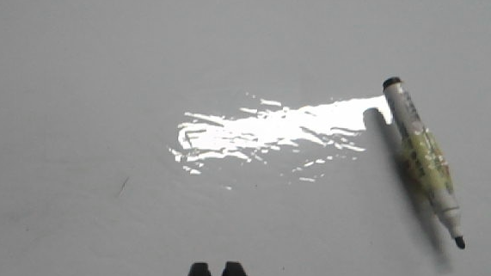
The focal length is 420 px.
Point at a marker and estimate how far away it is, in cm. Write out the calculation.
Position in the image: (426, 164)
Endpoints: (385, 82), (463, 237)
Apparent size = √((463 - 385)² + (237 - 82)²) = 174 px
True size ≈ 11.9 cm
Distance = focal length × true size / apparent size = 420 × 11.9 / 174 = 28.7 cm
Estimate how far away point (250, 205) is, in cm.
29.2
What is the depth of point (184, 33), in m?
0.35
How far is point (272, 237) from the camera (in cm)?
28.3
